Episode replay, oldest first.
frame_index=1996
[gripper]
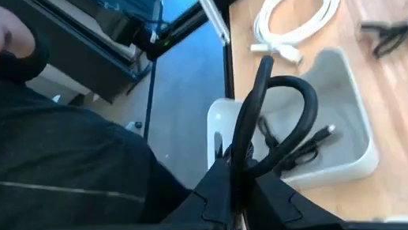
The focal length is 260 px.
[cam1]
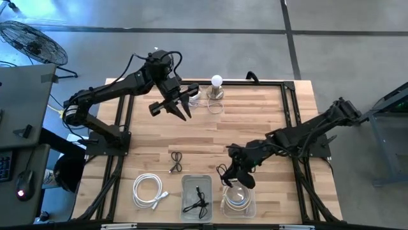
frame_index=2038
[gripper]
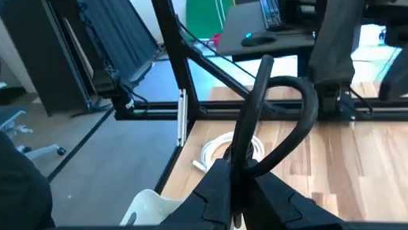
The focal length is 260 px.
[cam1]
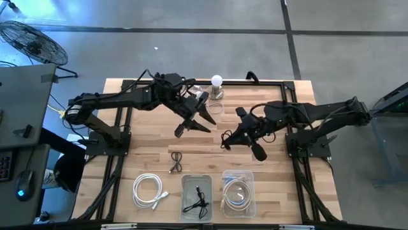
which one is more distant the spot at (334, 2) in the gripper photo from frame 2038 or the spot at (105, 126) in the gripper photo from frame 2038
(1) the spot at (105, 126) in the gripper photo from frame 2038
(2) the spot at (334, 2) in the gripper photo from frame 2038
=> (1) the spot at (105, 126) in the gripper photo from frame 2038
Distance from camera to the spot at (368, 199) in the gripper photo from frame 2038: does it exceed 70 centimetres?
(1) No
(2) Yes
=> (1) No
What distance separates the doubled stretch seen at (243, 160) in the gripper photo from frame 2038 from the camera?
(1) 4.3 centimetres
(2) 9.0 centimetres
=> (2) 9.0 centimetres
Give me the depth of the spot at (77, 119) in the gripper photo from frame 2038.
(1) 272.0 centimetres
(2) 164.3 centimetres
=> (1) 272.0 centimetres
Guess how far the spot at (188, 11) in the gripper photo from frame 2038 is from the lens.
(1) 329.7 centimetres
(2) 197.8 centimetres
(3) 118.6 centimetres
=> (1) 329.7 centimetres
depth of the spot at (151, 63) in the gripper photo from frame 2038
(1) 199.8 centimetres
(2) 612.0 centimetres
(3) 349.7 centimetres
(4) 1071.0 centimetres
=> (3) 349.7 centimetres
